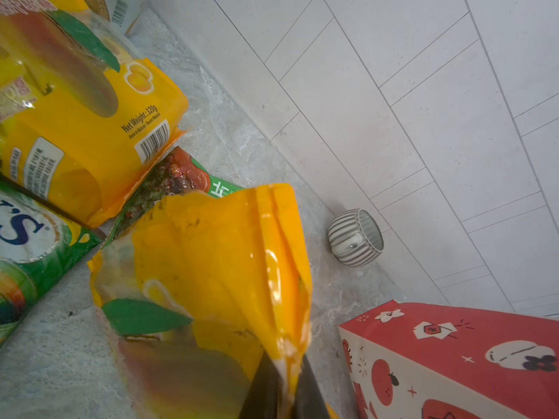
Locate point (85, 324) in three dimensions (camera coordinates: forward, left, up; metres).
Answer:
(0.160, 0.135, -0.075)

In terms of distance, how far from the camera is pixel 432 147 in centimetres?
44.4

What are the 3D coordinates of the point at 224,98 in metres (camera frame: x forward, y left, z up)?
(0.414, 0.095, 0.176)

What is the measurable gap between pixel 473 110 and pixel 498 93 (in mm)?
34

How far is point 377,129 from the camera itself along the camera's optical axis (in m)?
0.45

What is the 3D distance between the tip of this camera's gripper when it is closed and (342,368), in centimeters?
29.5

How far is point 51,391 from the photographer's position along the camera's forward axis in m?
0.14

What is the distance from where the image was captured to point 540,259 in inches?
20.47

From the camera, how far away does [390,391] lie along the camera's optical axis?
0.23 m

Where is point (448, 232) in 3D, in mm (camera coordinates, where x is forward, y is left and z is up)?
(539, -391, -52)

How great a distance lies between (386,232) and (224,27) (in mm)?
520

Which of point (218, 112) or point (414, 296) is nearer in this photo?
point (218, 112)

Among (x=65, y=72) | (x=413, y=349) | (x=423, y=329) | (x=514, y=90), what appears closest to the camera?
(x=65, y=72)

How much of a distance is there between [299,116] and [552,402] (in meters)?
0.45

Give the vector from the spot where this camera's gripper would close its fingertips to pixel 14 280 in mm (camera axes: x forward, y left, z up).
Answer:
(35, 144, 20)

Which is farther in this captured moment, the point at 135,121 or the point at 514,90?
the point at 514,90

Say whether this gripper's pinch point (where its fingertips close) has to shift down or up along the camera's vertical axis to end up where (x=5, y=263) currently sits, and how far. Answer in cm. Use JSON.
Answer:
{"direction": "up", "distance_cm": 2.9}

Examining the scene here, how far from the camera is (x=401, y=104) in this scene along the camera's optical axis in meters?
0.42

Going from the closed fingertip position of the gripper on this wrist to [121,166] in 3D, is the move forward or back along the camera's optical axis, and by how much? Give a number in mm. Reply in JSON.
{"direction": "forward", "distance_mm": 66}

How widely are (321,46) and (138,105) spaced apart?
0.32 metres

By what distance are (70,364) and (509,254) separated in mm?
771

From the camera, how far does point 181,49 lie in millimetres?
388

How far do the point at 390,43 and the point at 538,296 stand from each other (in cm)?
69.4

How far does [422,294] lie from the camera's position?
0.67 meters

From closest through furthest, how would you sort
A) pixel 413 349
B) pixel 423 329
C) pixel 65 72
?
pixel 65 72, pixel 413 349, pixel 423 329

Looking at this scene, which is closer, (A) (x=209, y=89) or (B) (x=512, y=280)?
(A) (x=209, y=89)

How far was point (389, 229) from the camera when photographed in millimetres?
570
